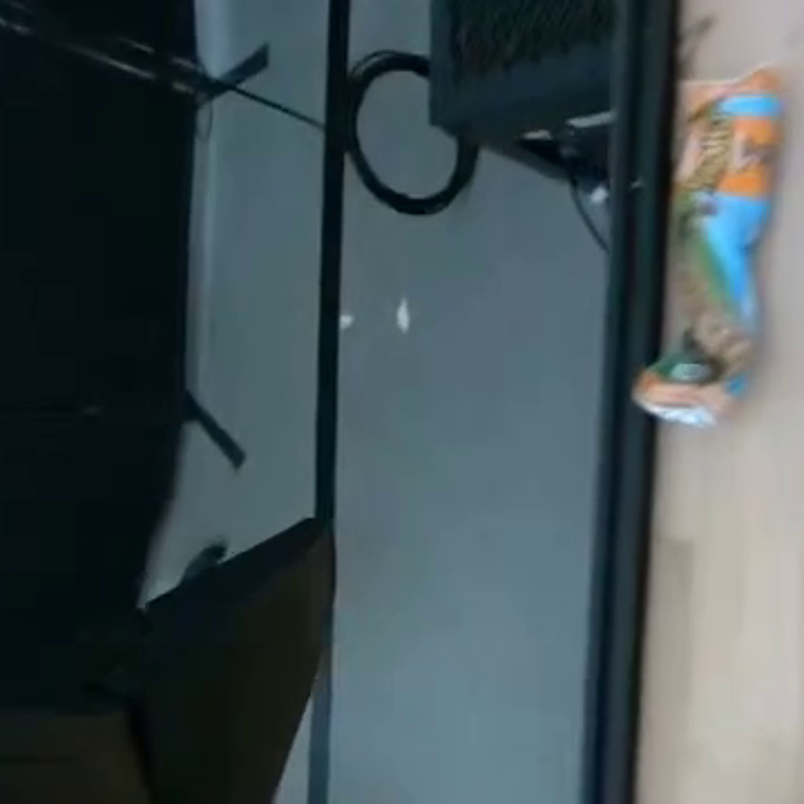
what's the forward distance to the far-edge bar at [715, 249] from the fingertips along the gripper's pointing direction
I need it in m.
0.172 metres.
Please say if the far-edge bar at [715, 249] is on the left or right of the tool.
Right.
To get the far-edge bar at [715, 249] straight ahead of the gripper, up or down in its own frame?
Up.
